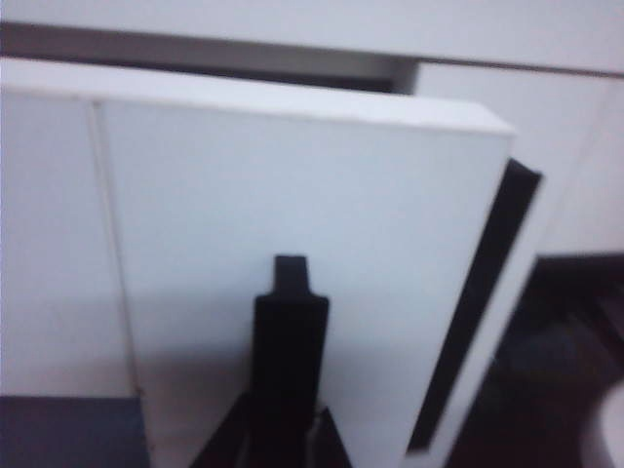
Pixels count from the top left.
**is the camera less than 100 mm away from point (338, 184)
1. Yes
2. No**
1. Yes

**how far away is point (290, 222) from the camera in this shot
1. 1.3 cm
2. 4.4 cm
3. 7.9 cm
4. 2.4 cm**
3. 7.9 cm

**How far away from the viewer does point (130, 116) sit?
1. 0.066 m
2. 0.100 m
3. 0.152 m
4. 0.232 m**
1. 0.066 m

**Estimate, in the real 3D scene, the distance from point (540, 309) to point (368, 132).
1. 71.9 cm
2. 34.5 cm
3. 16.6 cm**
3. 16.6 cm

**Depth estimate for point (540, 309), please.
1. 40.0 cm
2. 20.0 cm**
2. 20.0 cm

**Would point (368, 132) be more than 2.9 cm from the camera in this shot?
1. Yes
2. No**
1. Yes

